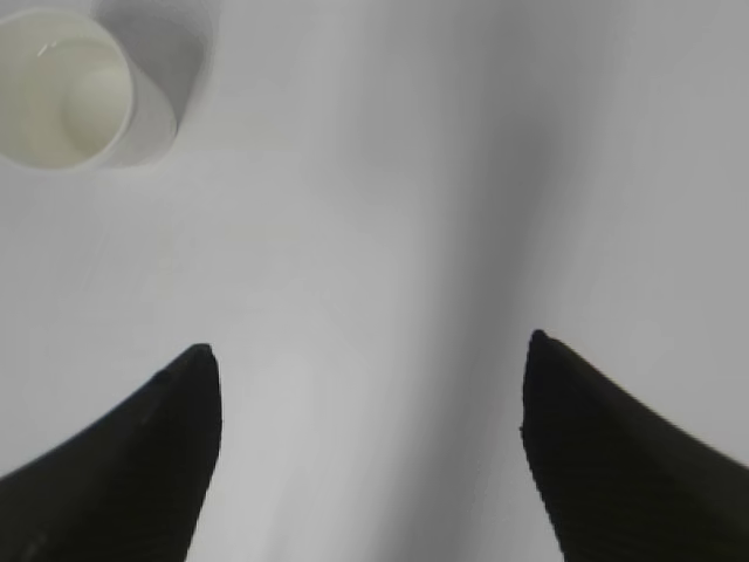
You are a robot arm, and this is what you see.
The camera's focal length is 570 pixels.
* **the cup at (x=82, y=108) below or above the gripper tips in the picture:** above
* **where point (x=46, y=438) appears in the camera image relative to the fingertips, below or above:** below
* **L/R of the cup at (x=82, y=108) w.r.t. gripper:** left
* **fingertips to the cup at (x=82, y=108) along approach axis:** 242 millimetres
